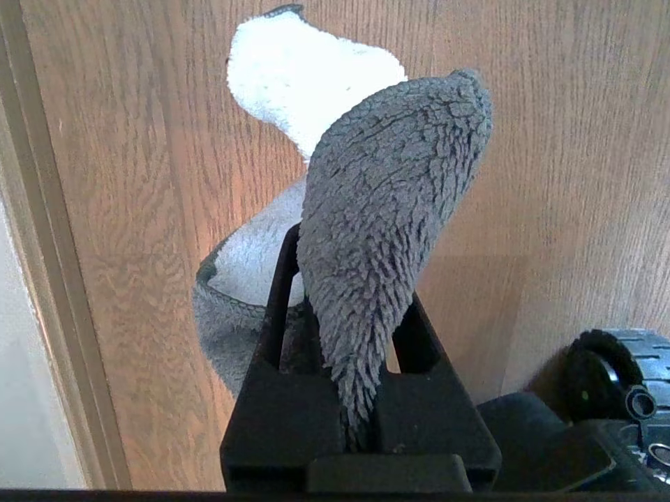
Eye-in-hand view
the wood-toned baseboard strip near x=38, y=245 to pixel x=432, y=51 dist	408 millimeters
closest to lens, pixel x=107, y=325 or pixel x=47, y=275	Pixel x=47, y=275
the wood-toned baseboard strip near x=38, y=245 distance to camera	405 millimeters
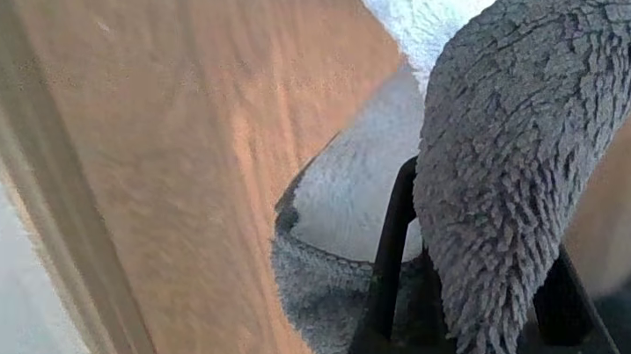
pixel x=140, y=205 to pixel x=173, y=296 dist	116 millimeters
closest to lens, pixel x=604, y=256 or pixel x=99, y=28	Pixel x=99, y=28
pixel x=173, y=296 distance to camera	613 millimeters
